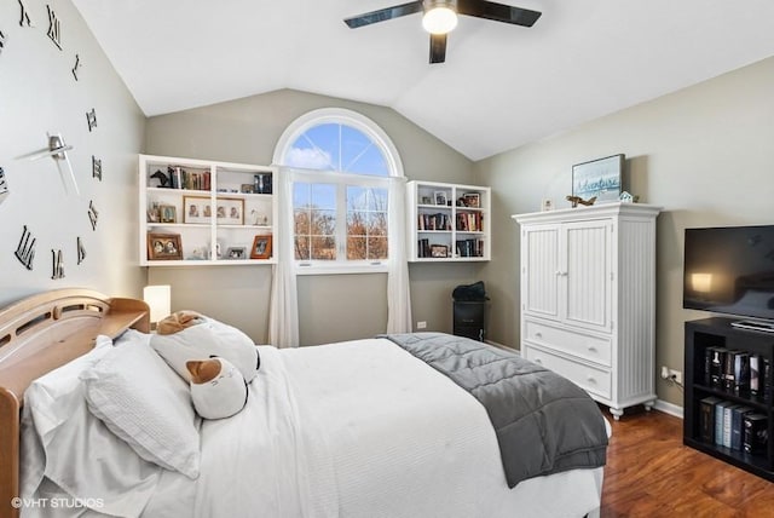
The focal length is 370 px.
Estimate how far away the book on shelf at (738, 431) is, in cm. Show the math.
Edge pixels: (742, 406), (732, 449)
Real span ≈ 26.6 cm
Apparent span = √((742 - 732)² + (449 - 406)²) = 44 px
Depth = focal length × real span / apparent span = 370 × 26.6 / 44 = 223.7 cm
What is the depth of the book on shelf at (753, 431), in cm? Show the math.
Edge pixels: (755, 413), (755, 454)
Real span ≈ 24.0 cm
Apparent span = 454 - 413 = 41 px
Depth = focal length × real span / apparent span = 370 × 24.0 / 41 = 216.6 cm
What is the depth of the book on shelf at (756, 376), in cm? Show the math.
Edge pixels: (756, 354), (755, 398)
Real span ≈ 26.1 cm
Apparent span = √((756 - 755)² + (398 - 354)²) = 44 px
Depth = focal length × real span / apparent span = 370 × 26.1 / 44 = 219.5 cm
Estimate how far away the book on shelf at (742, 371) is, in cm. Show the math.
Edge pixels: (742, 352), (741, 396)
Real span ≈ 26.6 cm
Apparent span = √((742 - 741)² + (396 - 352)²) = 44 px
Depth = focal length × real span / apparent span = 370 × 26.6 / 44 = 223.7 cm
